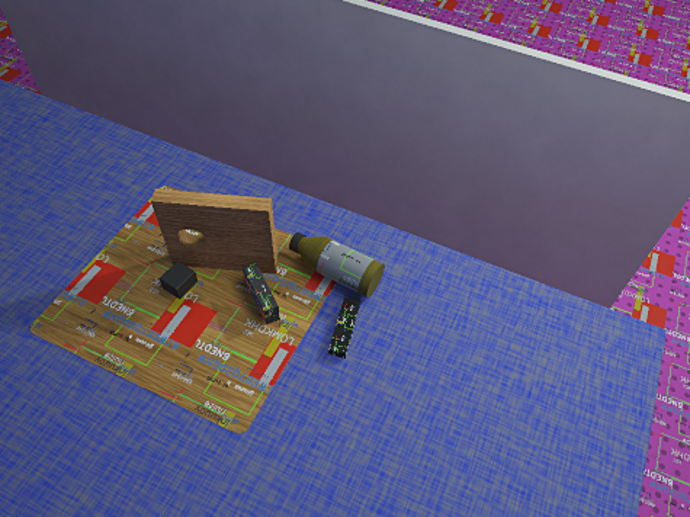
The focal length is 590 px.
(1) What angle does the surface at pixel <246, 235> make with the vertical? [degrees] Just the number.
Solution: 0
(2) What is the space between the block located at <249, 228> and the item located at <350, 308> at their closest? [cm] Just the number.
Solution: 11
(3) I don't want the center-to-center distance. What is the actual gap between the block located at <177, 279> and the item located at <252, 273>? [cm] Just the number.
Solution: 7
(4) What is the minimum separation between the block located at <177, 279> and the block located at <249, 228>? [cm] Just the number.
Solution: 1
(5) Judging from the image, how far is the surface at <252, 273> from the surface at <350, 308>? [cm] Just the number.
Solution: 15
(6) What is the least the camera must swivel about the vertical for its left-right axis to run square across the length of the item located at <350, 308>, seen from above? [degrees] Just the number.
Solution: 12
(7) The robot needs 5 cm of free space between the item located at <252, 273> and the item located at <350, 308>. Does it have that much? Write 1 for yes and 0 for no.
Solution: 1
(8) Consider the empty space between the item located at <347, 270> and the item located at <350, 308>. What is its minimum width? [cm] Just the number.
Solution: 1
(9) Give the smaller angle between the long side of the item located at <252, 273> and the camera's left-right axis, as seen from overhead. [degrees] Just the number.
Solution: 63
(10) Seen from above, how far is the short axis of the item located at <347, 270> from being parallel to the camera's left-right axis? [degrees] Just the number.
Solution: 61
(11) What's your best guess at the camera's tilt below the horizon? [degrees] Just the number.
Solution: 53
